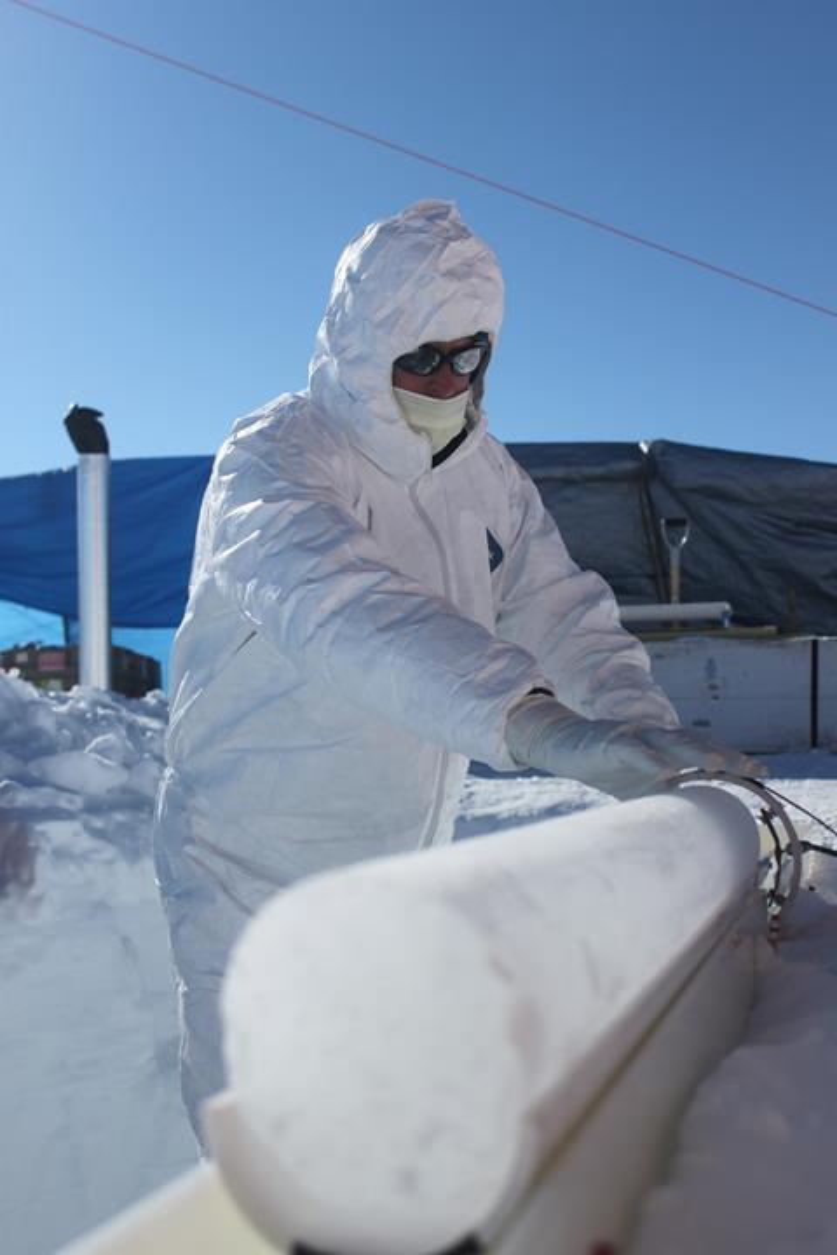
- The metal chimney pipe at x=93, y=544 is further than the zipper on coveralls at x=445, y=590 by how much (m)?
- Just about 2.19 meters.
- Tell me: the spot at pixel x=35, y=499 or the white face mask, which is nearer the camera?
- The white face mask is nearer the lens.
- Of the spot at pixel x=159, y=583 and the white glove at x=611, y=748, which lies nearer to the camera?
- That's the white glove at x=611, y=748.
- Say the depth of the spot at pixel x=258, y=525. In m, please.
- Its depth is about 1.94 meters.
- In the actual world, the metal chimney pipe at x=93, y=544 is how far from the white face mask at x=433, y=415 (m)?
- It comes to 2.40 meters.
- How far back from the lens is the spot at pixel x=443, y=947 (m)?
- Roughly 1.15 meters from the viewpoint.
- how far away is the zipper on coveralls at x=445, y=590 from the white glove at x=611, y=748
In m, please.
- Estimated: 0.57 meters.
